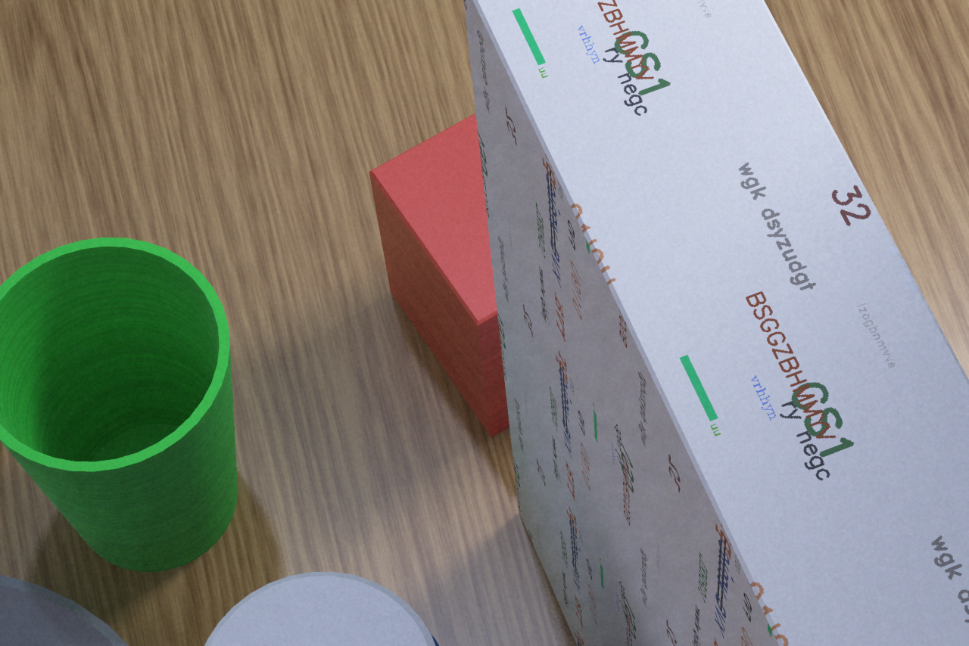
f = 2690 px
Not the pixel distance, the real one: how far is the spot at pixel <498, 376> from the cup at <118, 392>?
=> 4.7 inches
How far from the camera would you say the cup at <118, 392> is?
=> 32.8 inches
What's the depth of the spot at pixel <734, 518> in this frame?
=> 20.4 inches
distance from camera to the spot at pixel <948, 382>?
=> 20.8 inches
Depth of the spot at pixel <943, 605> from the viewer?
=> 19.9 inches
